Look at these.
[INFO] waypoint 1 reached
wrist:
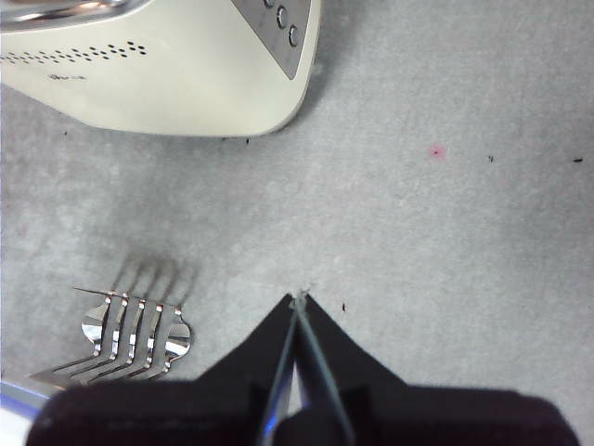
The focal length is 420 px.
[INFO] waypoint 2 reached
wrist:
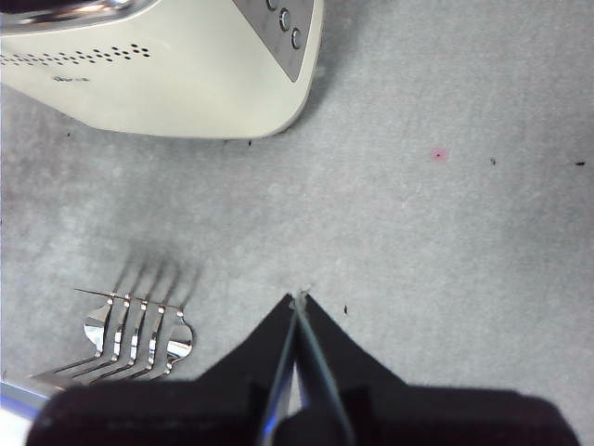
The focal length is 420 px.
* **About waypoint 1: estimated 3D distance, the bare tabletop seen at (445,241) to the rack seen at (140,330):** 26.3 centimeters
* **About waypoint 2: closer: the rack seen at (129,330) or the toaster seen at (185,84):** the toaster
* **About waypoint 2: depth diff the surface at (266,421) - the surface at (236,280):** -26.7 centimeters
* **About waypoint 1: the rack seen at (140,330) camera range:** 36.3 centimeters
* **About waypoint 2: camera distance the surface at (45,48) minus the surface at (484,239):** -5.3 centimeters
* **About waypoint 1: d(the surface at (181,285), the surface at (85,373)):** 10.2 centimeters
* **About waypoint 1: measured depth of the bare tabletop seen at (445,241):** 29.5 centimeters
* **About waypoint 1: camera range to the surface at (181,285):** 35.8 centimeters
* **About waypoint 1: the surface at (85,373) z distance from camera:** 34.3 centimeters
